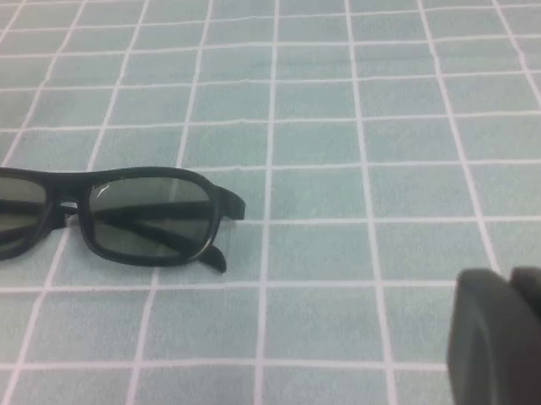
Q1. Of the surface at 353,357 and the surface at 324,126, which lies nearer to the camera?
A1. the surface at 353,357

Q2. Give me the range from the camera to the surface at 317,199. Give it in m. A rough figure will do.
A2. approximately 0.34 m

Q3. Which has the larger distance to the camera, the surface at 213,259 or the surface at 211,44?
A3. the surface at 211,44

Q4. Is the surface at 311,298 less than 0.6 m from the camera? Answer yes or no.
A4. yes

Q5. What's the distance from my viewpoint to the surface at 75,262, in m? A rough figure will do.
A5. approximately 0.31 m

